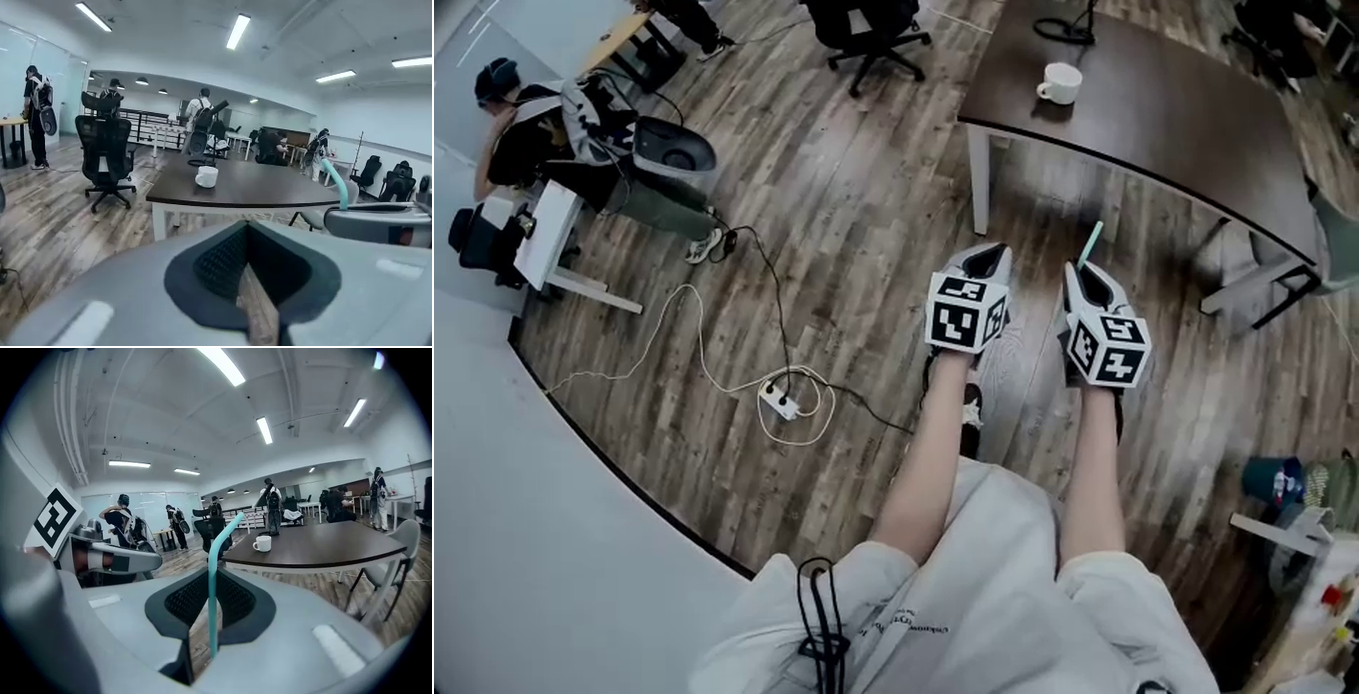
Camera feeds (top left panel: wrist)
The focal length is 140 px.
**Which one's further back, the straw @ x=340, y=188 or the point at x=148, y=147? Answer in a sentence.**
The point at x=148, y=147 lies farther out.

**Range to the cup @ x=206, y=177? (in cm) No need to be exact. Answer in a sentence.**
That's 72 cm.

**Identify the one closer to the camera: the point at x=239, y=85 or the point at x=155, y=135. Answer in a sentence.**
The point at x=155, y=135 is nearer the lens.

**the depth at the point at x=262, y=134? (in cm) No need to be exact. Tell me briefly.**
Around 313 cm.

**Give me the depth of the point at x=175, y=114. (in cm) No need to be exact. Answer in a sentence.**
It's roughly 338 cm from the lens.

